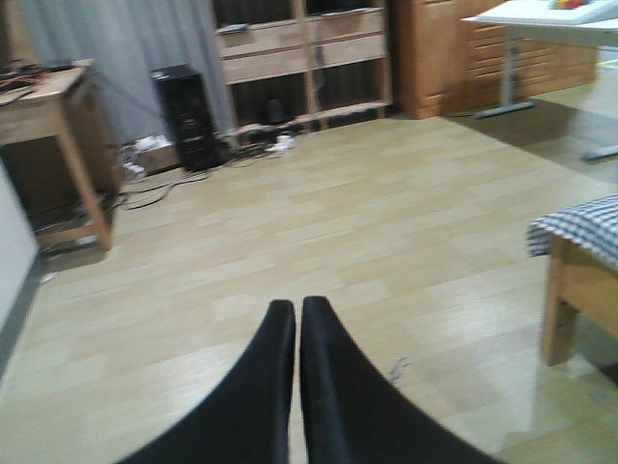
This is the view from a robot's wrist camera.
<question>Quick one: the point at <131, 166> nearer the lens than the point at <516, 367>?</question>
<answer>no</answer>
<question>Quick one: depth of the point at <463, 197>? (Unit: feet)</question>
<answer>7.4 feet</answer>
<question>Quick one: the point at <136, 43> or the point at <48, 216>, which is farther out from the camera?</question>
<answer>the point at <136, 43></answer>
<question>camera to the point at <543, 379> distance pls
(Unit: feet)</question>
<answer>4.1 feet</answer>
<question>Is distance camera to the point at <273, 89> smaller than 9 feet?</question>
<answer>no</answer>
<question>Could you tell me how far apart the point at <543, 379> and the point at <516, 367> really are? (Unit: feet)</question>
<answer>0.2 feet</answer>
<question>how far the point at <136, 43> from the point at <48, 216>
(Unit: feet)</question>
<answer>4.5 feet</answer>
